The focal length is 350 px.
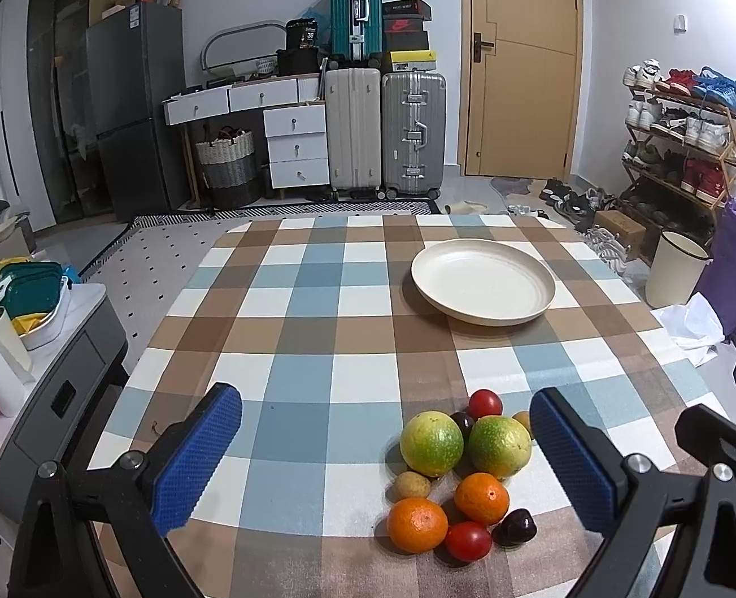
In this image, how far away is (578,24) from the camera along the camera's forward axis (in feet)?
5.127

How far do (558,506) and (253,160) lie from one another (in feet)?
6.932

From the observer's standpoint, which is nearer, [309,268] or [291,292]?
[291,292]

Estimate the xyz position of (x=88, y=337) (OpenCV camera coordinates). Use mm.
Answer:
(-611, 90, 577)

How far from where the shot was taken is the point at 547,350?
1.160ft

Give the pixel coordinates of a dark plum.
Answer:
(463, 423)

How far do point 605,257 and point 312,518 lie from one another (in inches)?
59.72

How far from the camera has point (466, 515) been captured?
200 millimetres

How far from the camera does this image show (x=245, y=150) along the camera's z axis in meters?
1.801

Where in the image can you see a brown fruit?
[522,420]

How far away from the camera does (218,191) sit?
1.870 m

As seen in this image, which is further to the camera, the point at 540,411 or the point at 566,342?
the point at 566,342

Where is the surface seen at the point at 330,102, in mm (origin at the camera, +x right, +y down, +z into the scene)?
(-209, -1028, 1614)

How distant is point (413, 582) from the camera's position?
0.178 meters

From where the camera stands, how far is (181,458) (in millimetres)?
71

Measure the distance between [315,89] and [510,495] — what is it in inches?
75.53

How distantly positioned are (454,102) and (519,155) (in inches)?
25.20

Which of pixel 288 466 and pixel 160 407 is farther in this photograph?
pixel 160 407

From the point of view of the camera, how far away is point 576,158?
2204 mm
